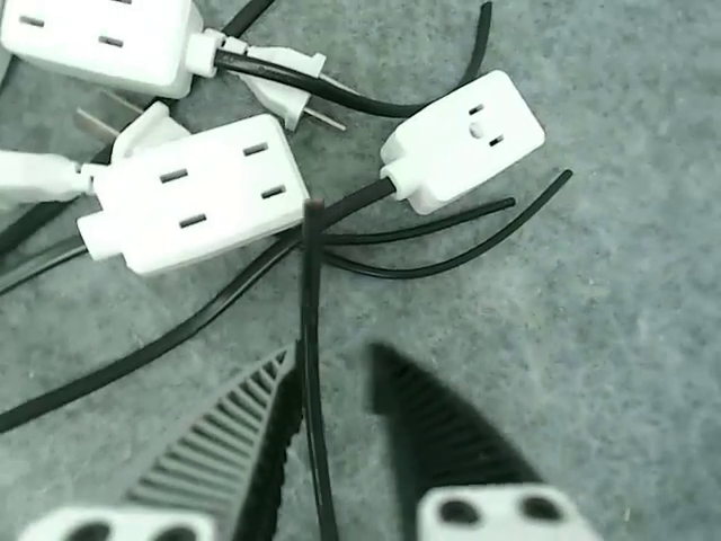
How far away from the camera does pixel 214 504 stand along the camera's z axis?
0.075 m

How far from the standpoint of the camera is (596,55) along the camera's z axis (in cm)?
21.0

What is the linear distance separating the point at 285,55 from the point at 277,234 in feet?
0.193

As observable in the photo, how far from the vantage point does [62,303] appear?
150 mm

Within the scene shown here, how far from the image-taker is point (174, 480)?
3.10 inches

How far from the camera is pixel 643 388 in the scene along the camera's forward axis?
0.186m

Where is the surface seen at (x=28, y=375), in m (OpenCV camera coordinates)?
(-0.093, 0.030, 0.144)

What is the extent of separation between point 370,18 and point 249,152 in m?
0.088

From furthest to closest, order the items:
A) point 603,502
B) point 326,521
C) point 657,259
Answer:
1. point 657,259
2. point 603,502
3. point 326,521

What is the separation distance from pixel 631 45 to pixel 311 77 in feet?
0.473

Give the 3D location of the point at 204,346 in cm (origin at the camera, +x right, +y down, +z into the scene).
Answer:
(-4.7, 2.3, 15.6)

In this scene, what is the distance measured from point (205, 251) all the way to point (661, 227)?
17.3cm

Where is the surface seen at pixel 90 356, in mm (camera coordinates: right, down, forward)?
(-78, 25, 149)

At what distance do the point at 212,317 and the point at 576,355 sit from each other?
4.98 inches

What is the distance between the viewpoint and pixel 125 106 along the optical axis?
0.537 ft

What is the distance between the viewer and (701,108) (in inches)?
8.52

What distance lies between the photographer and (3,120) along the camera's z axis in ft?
0.510

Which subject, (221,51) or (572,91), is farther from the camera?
(572,91)

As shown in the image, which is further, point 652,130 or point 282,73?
point 652,130

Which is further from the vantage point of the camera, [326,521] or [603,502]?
[603,502]

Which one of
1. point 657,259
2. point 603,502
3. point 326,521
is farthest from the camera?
point 657,259

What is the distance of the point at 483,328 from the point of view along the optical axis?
0.580 ft

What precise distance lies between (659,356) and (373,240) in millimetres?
116
